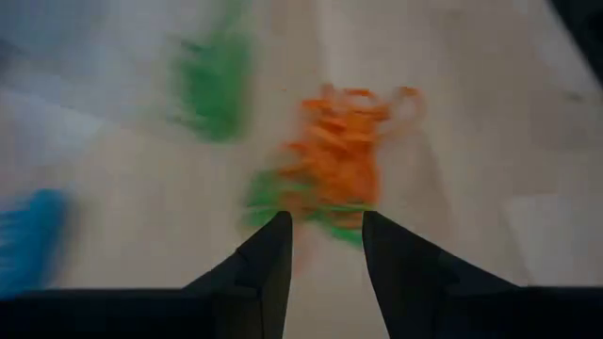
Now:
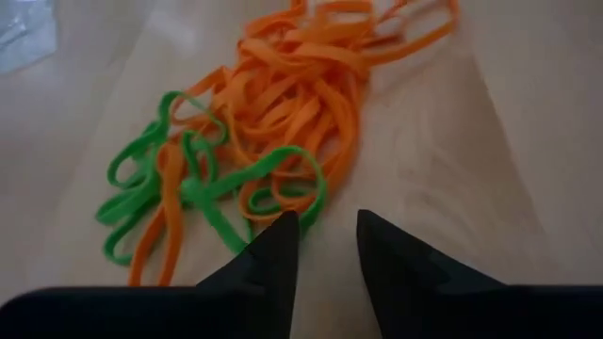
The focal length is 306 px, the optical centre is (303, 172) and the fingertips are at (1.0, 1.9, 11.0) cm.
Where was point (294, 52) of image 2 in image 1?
[341, 135]
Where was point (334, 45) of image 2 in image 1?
[362, 132]
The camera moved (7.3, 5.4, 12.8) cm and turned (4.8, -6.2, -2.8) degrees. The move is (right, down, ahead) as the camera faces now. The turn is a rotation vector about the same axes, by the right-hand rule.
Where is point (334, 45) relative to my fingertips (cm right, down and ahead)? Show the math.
Match in image 1: (362, 132)
Lens distortion: small
Without the rotation = (362, 132) rotated by (-4.8, 6.2, 2.8) degrees = (398, 161)
Disparity in y = 161 - 45 = 116 px
Pixels from centre = 161 - 172 = -11 px
Depth = (focal length · move down - pixels from centre · move ahead) / disparity = (306 · 5.4 - (-11) · 12.8) / 116 = (1652.4 - (-140.8)) / 116 = 1793.2 / 116 = 15.5 cm
Right of the camera = (x - centre x) · depth / focal length = (334 - 303) · 15.5 / 306 = 1.6 cm
Down from the camera = (y - centre y) · depth / focal length = (45 - 172) · 15.5 / 306 = -6.4 cm
Offset = (right, down, depth) - fingertips = (1.6, -6.4, 15.5) - (1.0, 1.9, 11.0) = (0.6, -8.3, 4.5) cm
Would closing now pinch that exact spot? no
